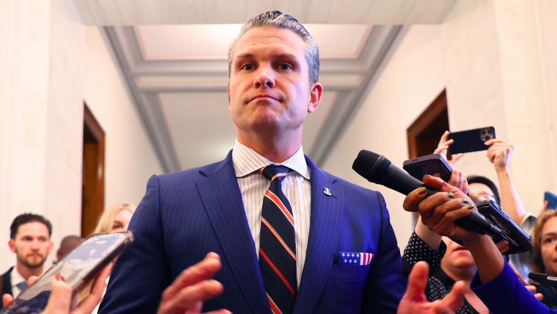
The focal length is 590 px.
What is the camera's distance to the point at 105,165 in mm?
6285

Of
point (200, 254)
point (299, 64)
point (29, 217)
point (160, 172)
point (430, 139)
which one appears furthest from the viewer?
point (160, 172)

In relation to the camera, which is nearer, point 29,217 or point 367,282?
point 367,282

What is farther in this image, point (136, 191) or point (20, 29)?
point (136, 191)

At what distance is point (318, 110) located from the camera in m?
9.08

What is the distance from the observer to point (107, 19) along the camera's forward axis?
16.5 ft

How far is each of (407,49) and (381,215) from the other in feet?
16.0

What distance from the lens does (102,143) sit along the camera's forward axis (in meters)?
6.23

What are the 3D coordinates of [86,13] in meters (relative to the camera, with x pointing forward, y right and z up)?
(4.97, -1.61, 1.21)

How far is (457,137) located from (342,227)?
5.02 ft

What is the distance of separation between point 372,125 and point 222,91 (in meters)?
2.07

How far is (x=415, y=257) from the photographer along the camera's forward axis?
204 centimetres

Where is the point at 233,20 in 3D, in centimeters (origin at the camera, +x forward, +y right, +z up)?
(499, -38, 115)

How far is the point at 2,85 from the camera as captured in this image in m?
3.81

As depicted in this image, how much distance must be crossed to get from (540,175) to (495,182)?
1.24 ft

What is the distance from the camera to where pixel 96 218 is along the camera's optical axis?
596 centimetres

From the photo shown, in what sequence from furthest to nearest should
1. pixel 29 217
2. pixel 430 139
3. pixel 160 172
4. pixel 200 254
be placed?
1. pixel 160 172
2. pixel 430 139
3. pixel 29 217
4. pixel 200 254

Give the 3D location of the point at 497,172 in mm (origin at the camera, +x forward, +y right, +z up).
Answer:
(2982, 1104, -77)

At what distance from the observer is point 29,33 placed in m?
4.10

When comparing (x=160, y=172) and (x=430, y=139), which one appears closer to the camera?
(x=430, y=139)

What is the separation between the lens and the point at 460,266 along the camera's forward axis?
2354 mm

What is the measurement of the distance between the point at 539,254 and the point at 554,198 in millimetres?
456

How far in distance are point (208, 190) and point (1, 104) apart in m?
2.77
